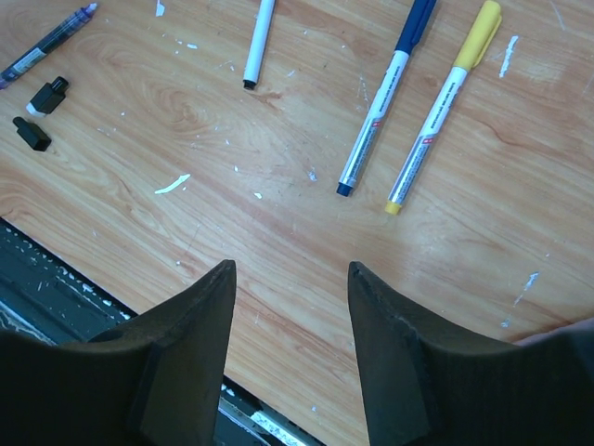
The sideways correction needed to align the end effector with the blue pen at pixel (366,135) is 5 centimeters to the right.
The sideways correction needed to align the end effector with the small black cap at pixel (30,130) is 22 centimeters to the left.
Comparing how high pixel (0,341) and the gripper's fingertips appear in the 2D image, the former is lower.
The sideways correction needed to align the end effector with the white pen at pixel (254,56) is 2 centimeters to the left.
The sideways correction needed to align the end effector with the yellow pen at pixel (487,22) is 12 centimeters to the right.
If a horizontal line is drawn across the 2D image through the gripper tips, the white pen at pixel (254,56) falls above it.
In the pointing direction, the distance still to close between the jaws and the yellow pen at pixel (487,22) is 15 centimeters.
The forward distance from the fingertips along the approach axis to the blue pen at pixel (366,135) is 11 centimeters.
